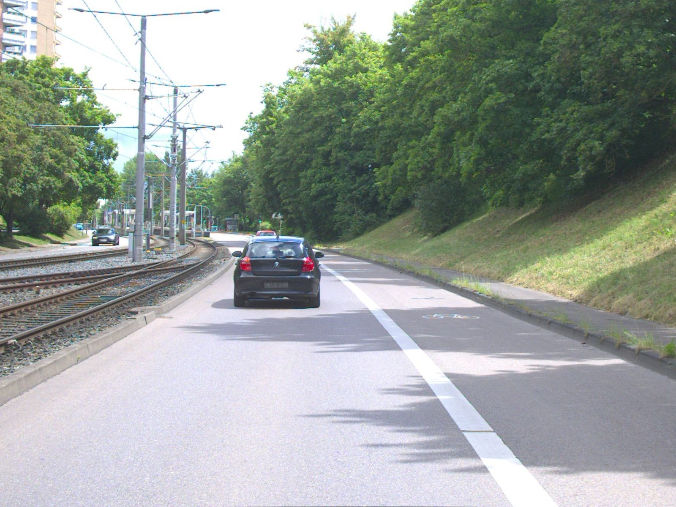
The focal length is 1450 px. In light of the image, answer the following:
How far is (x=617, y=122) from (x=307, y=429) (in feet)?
113

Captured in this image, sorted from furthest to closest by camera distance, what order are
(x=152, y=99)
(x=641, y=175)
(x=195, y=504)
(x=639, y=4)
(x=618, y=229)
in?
(x=152, y=99) → (x=641, y=175) → (x=639, y=4) → (x=618, y=229) → (x=195, y=504)

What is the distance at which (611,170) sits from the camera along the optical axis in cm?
5343

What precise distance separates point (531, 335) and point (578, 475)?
12.5 meters

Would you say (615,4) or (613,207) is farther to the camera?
(613,207)

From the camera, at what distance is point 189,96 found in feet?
209

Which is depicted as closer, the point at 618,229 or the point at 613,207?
the point at 618,229

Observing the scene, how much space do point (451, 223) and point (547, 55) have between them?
911 inches

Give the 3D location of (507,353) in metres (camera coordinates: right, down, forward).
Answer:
(2.12, 1.25, 18.06)

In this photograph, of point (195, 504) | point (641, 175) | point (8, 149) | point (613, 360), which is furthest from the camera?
point (8, 149)

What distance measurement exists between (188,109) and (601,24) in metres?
24.1

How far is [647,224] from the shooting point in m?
36.6

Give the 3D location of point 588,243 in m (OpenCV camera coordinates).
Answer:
(6.91, -0.26, 39.92)

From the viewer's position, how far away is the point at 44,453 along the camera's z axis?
986cm

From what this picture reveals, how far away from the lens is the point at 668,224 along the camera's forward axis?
3436 cm

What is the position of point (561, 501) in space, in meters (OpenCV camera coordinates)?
(1.27, 1.40, 8.23)

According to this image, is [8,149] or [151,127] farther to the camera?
[8,149]

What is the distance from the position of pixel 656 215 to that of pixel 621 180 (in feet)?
47.9

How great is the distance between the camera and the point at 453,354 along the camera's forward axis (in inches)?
709

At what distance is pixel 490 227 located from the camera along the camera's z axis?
2517 inches

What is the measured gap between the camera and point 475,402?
12.9m

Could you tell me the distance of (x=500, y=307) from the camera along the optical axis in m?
29.0

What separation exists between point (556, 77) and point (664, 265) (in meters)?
22.7
